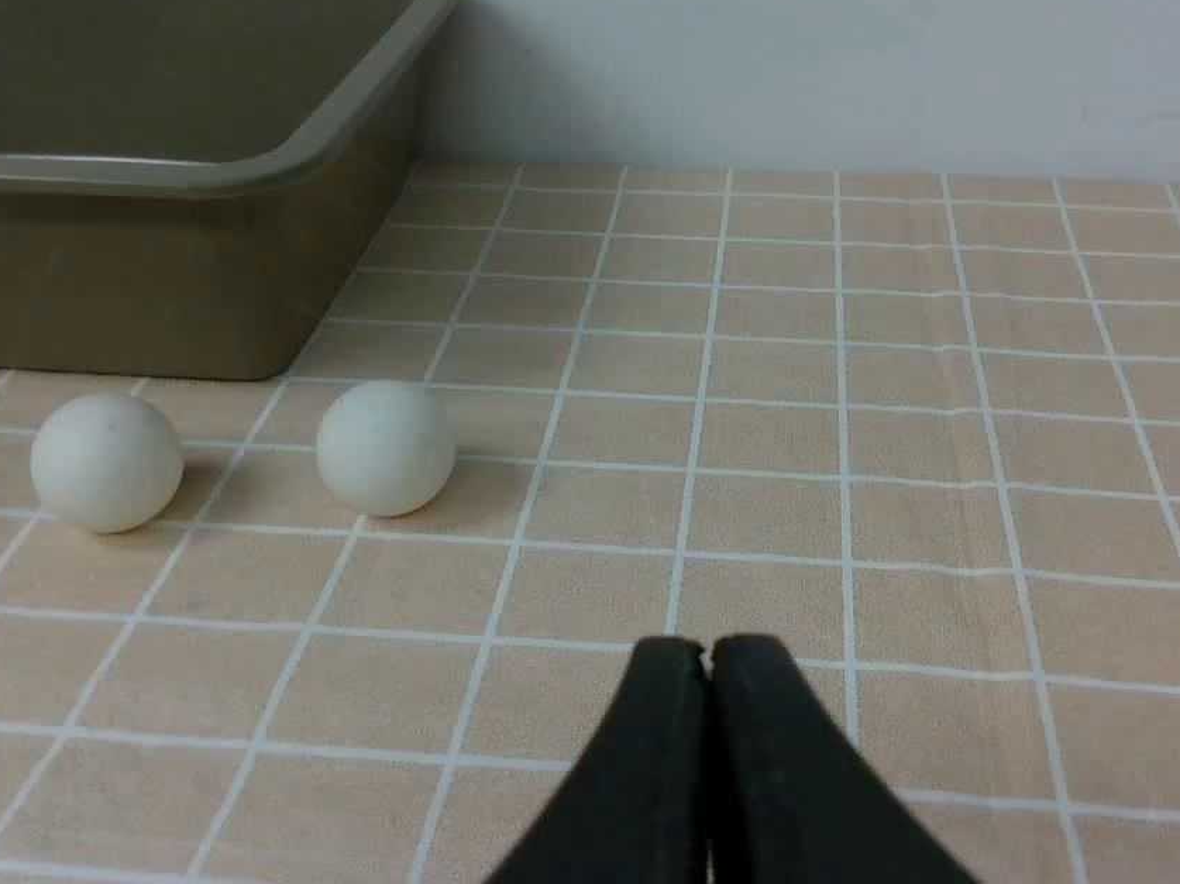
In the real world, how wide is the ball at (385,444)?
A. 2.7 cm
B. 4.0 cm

B.

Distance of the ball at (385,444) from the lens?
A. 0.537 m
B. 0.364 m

B.

